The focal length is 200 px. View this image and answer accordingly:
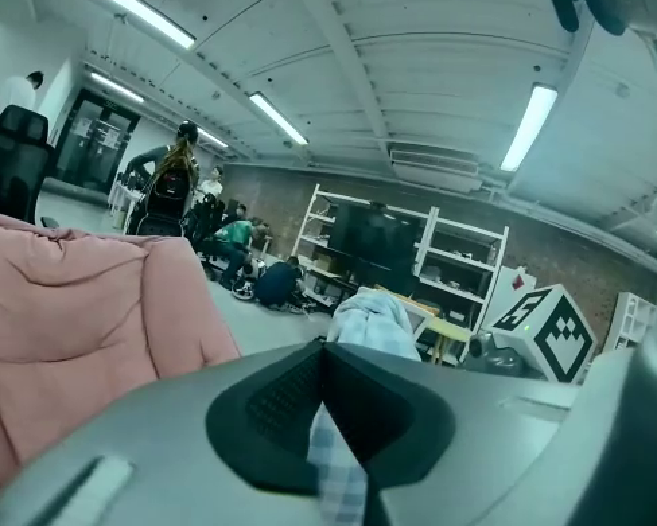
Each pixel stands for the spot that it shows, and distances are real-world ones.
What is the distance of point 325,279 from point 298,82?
10.661 feet

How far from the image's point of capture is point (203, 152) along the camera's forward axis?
483.9 centimetres

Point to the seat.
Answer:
[38,320]

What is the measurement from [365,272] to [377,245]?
48.9 cm

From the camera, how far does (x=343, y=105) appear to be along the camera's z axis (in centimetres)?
244.9

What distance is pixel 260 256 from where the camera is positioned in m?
4.653

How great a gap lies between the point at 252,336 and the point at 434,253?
8.872 feet

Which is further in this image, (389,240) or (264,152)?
(264,152)

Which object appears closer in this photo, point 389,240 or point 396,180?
point 389,240

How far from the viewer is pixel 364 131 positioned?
9.689 feet

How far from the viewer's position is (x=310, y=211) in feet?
12.316

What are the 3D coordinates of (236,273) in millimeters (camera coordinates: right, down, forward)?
(-1308, 167, 2733)

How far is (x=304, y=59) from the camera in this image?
1730 millimetres

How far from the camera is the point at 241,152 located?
4.725 meters

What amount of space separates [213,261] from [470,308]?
3.944m

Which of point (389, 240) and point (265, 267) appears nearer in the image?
point (389, 240)

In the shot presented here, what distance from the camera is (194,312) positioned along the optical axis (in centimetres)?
43.5

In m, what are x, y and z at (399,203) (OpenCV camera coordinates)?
(1.344, -1.107, 3.633)
